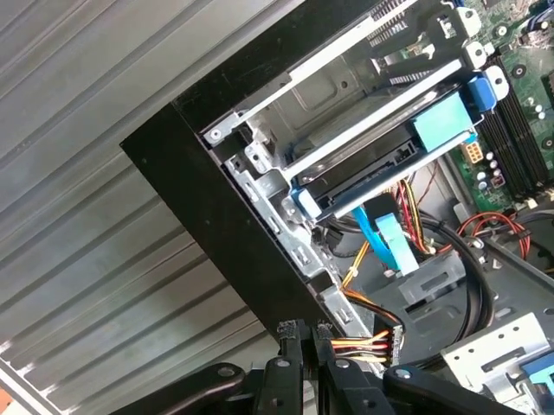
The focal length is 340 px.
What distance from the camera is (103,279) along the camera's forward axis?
38.7 centimetres

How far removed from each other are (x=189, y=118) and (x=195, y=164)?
2.3 centimetres

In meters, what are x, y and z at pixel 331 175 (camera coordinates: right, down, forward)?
(0.031, -0.021, 0.192)

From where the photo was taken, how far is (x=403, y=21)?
0.211 m

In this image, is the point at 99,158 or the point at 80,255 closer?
the point at 99,158

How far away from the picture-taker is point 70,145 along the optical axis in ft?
1.119

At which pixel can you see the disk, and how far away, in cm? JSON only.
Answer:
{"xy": [363, 177], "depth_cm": 19.3}

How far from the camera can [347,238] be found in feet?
1.178

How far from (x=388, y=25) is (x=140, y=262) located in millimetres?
328

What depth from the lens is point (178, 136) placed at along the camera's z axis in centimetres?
16.5

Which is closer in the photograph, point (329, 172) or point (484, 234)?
point (329, 172)

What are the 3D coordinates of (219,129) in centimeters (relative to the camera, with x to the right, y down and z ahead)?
(-2.9, -4.1, 17.1)

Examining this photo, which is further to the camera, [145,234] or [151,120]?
[145,234]

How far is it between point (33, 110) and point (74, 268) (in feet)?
0.563

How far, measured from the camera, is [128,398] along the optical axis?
44.1 centimetres

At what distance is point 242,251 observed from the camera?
0.184 meters

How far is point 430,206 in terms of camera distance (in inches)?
13.93

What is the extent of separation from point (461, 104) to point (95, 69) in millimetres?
312
